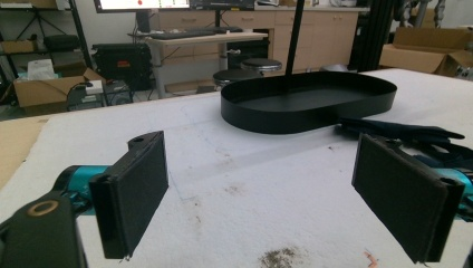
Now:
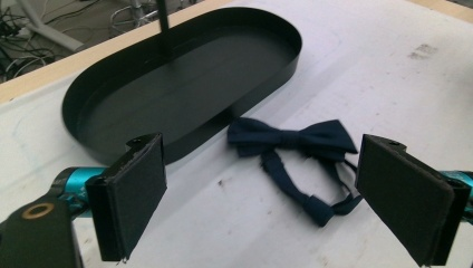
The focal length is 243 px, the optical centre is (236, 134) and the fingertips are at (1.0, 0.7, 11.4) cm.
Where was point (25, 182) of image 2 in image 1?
[186, 126]
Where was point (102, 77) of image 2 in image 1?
[240, 92]
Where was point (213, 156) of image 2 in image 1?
[323, 135]
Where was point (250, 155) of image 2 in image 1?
[356, 139]
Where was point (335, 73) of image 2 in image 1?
[430, 113]
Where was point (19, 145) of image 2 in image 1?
[184, 113]
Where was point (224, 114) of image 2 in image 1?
[328, 115]
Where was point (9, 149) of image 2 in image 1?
[178, 114]
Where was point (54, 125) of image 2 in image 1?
[206, 108]
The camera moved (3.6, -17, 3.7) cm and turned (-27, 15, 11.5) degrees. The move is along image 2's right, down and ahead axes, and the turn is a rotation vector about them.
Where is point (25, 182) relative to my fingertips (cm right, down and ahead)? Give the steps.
In image 1: (186, 126)
Lens distortion: small
With the camera's turn undone = (186, 126) rotated by (27, -15, -11.5) degrees = (87, 14)
Shift in y = 14 - 182 = -168 px
Pixels from centre = 14 - 134 = -120 px
Depth = (focal length × move down - pixels from centre × move ahead) / shift = (243 × (-17) - (-120) × 3.7) / (-168) = (-4131 - (-444)) / (-168) = -3687 / (-168) = 21.9 cm
Right of the camera ≈ -19.3 cm
Down from the camera ≈ 4.4 cm
Offset = (right, down, depth) - fingertips = (-19.3, 4.4, 21.9) - (1.0, 0.7, 11.4) = (-20.3, 3.7, 10.5) cm
Would closing now pinch that exact spot? no
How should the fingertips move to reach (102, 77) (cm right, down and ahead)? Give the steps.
In image 1: (240, 92)
Lens distortion: small
With the camera's turn undone = (240, 92) rotated by (27, -15, -11.5) degrees = (142, -45)
Shift in y = -45 - 77 = -122 px
Pixels from centre = -45 - 134 = -179 px
Depth = (focal length × move down - pixels from centre × move ahead) / shift = (243 × (-17) - (-179) × 3.7) / (-122) = (-4131 - (-662.3)) / (-122) = -3468.7 / (-122) = 28.4 cm
Right of the camera ≈ -15.9 cm
Down from the camera ≈ -6.7 cm
Offset = (right, down, depth) - fingertips = (-15.9, -6.7, 28.4) - (1.0, 0.7, 11.4) = (-16.9, -7.4, 17.0) cm
Would closing now pinch that exact spot? no
